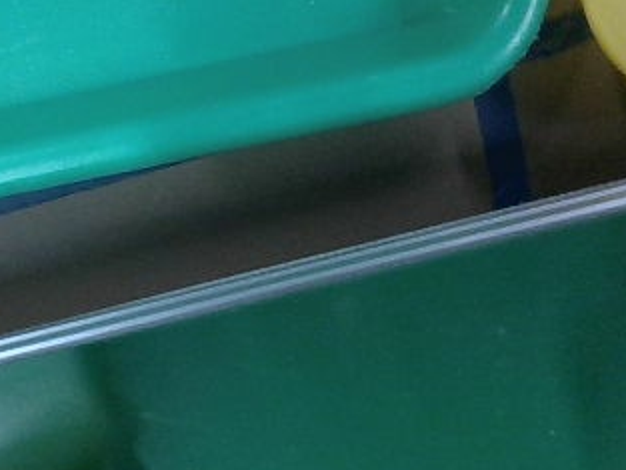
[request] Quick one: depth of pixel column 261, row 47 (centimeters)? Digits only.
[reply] 24.4
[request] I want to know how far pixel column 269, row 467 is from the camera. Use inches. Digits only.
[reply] 7.5
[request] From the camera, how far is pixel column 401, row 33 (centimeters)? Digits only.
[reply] 24.2
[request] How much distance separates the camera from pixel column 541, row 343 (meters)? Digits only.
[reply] 0.193
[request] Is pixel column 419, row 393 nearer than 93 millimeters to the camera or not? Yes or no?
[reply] No
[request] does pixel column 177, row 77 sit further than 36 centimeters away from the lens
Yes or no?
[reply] No
